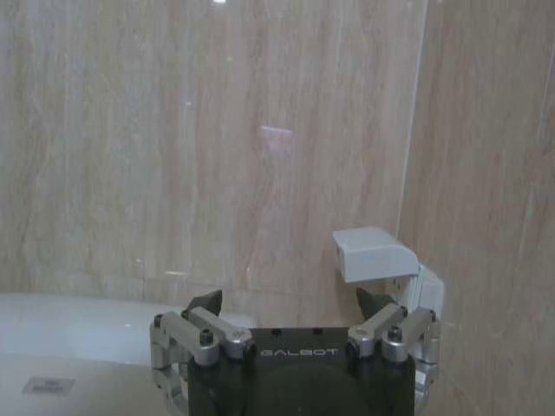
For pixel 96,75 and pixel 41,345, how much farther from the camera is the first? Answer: That's about 16.2 centimetres.
